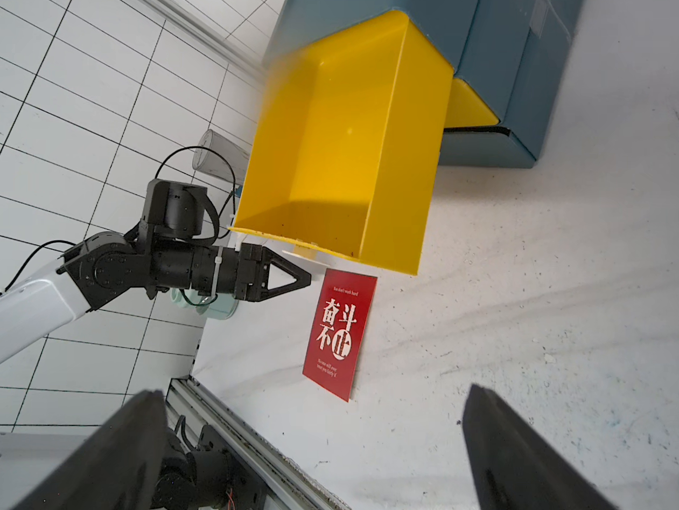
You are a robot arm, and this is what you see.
The gap between the jaw tips and the red postcard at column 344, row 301 is about 15.7 inches.
The gap between the jaw tips and the pulled-out yellow plastic drawer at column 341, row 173 is about 10.1 inches.
